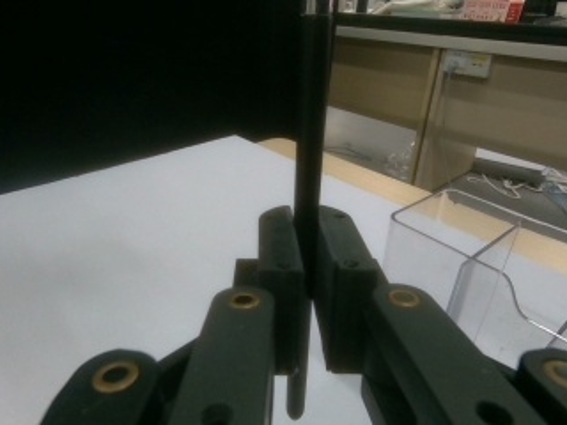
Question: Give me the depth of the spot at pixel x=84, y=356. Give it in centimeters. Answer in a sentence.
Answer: The spot at pixel x=84, y=356 appears at a camera distance of 24.1 cm.

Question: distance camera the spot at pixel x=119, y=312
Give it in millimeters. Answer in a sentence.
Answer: In this image, the depth of the spot at pixel x=119, y=312 is roughly 275 mm.

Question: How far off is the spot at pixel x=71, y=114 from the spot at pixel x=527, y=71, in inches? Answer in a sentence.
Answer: In the real scene, the spot at pixel x=527, y=71 and the spot at pixel x=71, y=114 are separated by 54.4 in, point to point.

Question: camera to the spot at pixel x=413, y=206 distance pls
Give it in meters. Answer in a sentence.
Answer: Seen from the camera, the spot at pixel x=413, y=206 lies at a depth of 0.217 m.

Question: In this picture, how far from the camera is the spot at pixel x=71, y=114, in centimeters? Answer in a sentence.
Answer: From where the picture was taken, the spot at pixel x=71, y=114 is about 77.1 cm away.

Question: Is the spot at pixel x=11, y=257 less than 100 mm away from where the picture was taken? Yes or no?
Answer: no

